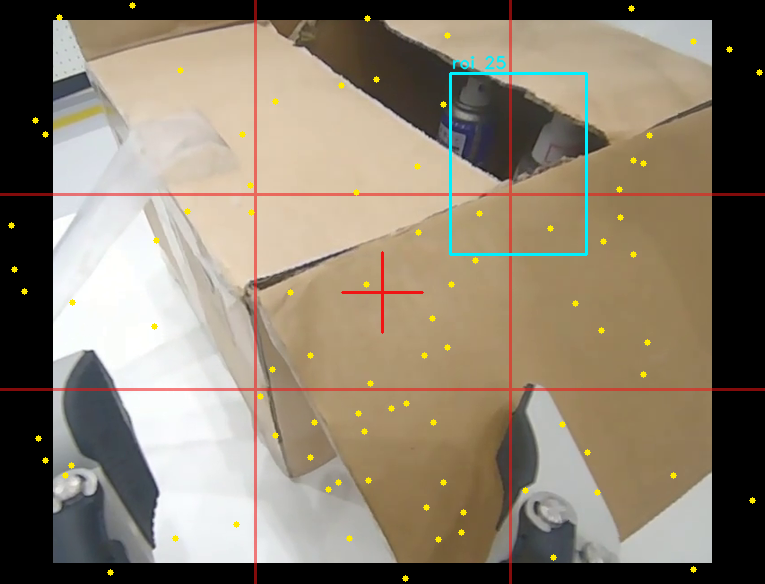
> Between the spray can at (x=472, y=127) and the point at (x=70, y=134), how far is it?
2099 millimeters.
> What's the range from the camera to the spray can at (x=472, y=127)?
355 millimeters.
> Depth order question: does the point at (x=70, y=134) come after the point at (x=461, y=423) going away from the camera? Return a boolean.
True
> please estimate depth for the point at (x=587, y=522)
87 millimeters.
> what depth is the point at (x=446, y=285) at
145 millimeters.
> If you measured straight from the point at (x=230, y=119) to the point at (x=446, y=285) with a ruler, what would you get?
134 millimeters.
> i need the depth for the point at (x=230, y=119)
204 millimeters.
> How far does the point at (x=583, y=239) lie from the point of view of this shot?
171 millimeters.
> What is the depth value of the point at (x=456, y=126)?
356 millimeters.
